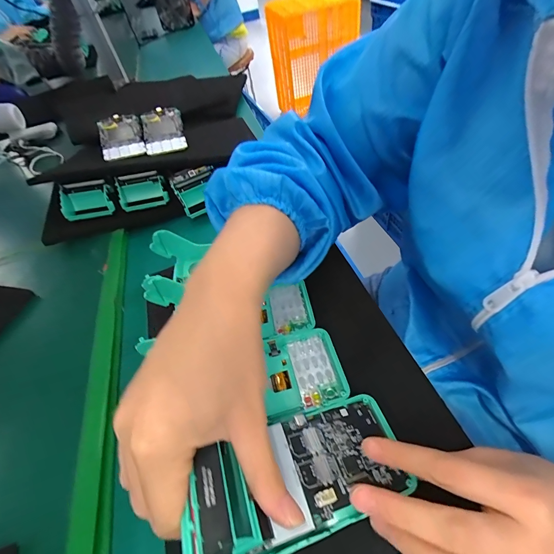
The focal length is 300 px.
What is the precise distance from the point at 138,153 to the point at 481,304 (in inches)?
20.16

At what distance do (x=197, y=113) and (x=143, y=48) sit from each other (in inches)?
33.93

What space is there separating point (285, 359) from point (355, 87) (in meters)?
0.255

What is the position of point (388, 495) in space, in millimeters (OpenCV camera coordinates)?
(64, 125, 174)

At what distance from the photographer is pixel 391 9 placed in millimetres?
1018

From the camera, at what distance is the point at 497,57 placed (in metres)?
0.186

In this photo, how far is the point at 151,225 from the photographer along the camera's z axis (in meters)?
0.492

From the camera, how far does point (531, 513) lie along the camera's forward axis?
0.160 meters

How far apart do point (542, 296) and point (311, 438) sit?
0.583ft

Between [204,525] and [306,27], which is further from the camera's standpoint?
[306,27]

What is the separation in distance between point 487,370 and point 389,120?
0.844 ft

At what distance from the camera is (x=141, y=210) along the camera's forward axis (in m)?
0.470

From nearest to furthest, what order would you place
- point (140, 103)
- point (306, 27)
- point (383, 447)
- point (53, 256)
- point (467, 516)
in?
point (467, 516)
point (383, 447)
point (53, 256)
point (140, 103)
point (306, 27)

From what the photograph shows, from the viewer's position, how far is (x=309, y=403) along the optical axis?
26.7 cm

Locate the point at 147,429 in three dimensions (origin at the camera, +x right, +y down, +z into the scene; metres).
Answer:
(-0.060, 0.070, 0.140)

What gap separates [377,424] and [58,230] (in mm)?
477

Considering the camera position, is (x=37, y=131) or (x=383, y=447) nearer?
(x=383, y=447)

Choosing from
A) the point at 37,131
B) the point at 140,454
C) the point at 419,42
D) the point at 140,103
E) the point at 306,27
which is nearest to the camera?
the point at 140,454

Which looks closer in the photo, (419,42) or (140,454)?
(140,454)

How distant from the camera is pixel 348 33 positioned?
5.923ft

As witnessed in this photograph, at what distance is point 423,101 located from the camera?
236mm

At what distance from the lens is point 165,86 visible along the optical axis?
83.7cm

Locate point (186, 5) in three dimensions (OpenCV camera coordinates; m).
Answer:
(-0.409, -1.227, 1.371)
